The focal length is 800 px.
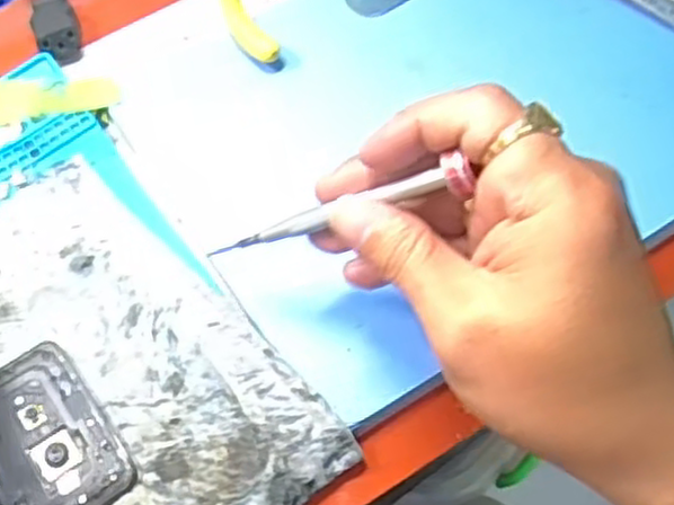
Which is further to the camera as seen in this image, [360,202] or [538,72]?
[538,72]

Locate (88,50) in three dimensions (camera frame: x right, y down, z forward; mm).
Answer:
(-134, -109, 416)

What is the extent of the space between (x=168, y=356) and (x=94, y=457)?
0.053 m

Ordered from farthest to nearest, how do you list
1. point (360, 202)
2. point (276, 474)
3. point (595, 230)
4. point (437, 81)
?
point (437, 81) → point (276, 474) → point (360, 202) → point (595, 230)

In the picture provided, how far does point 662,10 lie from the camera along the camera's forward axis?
442mm

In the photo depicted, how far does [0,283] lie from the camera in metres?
0.345

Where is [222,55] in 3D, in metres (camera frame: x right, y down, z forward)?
(-0.060, -0.103, 0.415)

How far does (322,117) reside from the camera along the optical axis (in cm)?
40.5

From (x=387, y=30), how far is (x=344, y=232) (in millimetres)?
189

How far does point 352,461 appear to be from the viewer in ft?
1.076

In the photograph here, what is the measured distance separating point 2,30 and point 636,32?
33.3 centimetres

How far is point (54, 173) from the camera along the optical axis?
0.370 metres

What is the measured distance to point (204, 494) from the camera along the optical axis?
31.4cm

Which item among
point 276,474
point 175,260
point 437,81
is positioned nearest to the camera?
point 276,474

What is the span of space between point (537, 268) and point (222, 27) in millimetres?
248

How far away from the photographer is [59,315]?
342 mm

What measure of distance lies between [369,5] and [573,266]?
0.248 m

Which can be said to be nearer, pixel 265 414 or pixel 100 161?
pixel 265 414

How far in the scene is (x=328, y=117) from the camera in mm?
405

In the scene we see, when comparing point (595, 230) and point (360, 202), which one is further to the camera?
point (360, 202)

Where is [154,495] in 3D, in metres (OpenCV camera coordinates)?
(-0.072, 0.097, 0.309)

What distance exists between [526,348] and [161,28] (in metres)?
0.277

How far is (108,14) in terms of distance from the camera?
42.7 cm
